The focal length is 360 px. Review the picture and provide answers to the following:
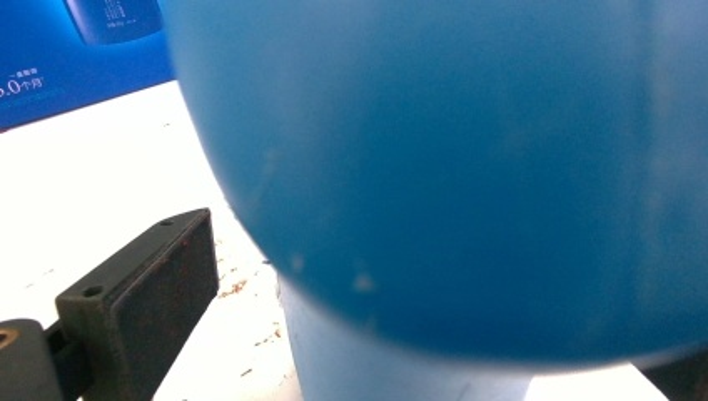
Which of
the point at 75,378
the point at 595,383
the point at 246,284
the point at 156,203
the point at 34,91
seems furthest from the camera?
the point at 34,91

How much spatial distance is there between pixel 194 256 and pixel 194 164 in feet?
0.633

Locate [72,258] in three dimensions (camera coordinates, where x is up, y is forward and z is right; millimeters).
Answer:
(-33, 201, -157)

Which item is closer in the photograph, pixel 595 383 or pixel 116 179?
pixel 595 383

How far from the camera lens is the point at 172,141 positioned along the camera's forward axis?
0.929 feet

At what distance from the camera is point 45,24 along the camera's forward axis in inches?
11.02

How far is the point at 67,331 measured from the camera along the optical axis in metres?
0.063

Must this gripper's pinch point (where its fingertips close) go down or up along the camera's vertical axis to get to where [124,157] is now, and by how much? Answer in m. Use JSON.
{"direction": "up", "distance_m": 0.038}

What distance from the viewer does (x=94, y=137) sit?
289 millimetres

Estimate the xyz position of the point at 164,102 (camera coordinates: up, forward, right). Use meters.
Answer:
(0.088, 0.327, -0.171)

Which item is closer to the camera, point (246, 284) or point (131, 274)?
point (131, 274)

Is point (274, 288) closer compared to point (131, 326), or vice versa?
point (131, 326)

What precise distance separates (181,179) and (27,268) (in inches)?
3.72

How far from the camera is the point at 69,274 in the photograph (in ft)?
0.635

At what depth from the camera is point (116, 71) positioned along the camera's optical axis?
324 millimetres

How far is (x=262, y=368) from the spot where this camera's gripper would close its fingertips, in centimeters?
9.3

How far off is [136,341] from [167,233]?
0.025m

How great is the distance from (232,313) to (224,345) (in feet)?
0.052

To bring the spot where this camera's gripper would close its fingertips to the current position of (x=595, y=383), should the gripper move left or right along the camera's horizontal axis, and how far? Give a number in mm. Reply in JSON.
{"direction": "right", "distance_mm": 93}

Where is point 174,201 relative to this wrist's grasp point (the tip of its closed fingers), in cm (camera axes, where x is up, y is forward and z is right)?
(0.6, 12.1, -12.4)

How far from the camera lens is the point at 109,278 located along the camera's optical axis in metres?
0.066

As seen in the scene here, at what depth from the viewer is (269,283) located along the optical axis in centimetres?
18.9

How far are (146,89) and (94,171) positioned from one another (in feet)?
0.410

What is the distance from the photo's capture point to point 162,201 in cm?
23.4

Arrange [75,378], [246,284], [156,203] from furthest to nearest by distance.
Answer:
[156,203] > [246,284] > [75,378]

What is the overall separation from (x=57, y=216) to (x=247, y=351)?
16.2 centimetres

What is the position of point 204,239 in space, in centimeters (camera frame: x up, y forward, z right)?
(-1.0, 9.3, -3.8)
